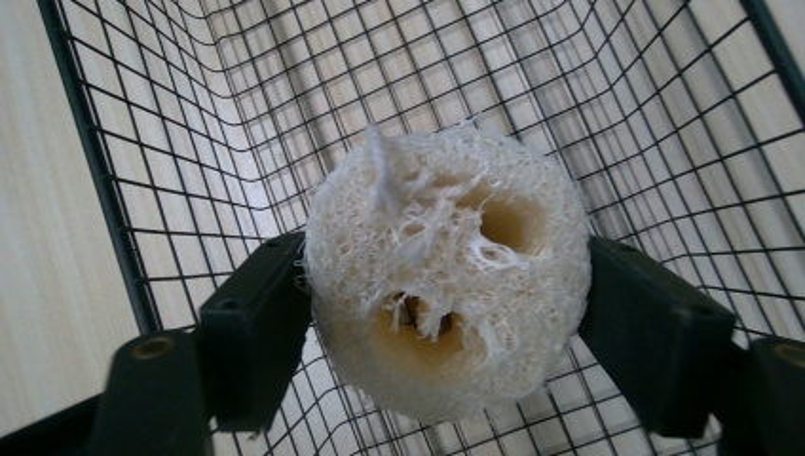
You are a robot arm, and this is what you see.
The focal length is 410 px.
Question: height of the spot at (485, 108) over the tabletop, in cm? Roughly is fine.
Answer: Approx. 0 cm

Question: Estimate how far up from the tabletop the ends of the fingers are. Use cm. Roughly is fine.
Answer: Approx. 5 cm

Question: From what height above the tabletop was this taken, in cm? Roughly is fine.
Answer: Approx. 17 cm

